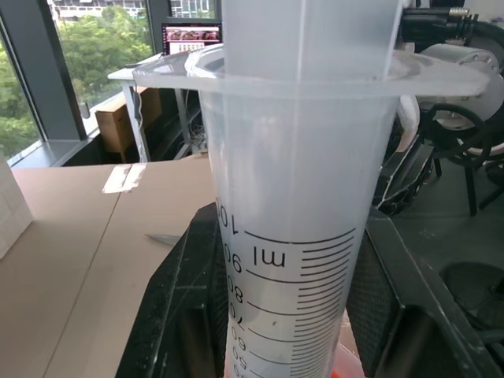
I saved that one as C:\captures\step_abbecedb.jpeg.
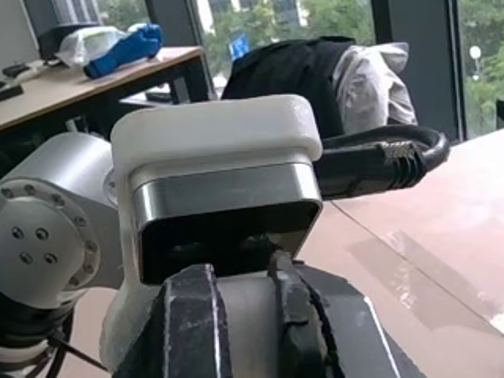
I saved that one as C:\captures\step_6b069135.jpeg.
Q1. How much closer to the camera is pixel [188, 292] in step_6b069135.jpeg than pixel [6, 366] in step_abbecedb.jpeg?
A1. 17.2 centimetres

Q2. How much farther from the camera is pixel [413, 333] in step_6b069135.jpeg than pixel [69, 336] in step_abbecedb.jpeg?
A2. 16.0 centimetres

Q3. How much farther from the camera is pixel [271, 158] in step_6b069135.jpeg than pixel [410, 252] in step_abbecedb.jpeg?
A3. 6.7 centimetres

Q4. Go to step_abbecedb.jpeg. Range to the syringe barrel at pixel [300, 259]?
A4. Approximately 6.1 centimetres

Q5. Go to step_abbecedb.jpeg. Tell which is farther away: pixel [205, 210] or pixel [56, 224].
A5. Pixel [56, 224]

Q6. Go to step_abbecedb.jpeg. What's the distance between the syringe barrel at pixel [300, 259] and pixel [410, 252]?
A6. Approximately 2.4 centimetres

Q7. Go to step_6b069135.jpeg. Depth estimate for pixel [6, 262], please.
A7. Approximately 26.4 centimetres

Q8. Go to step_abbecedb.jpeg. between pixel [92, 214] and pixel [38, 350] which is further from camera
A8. Pixel [92, 214]

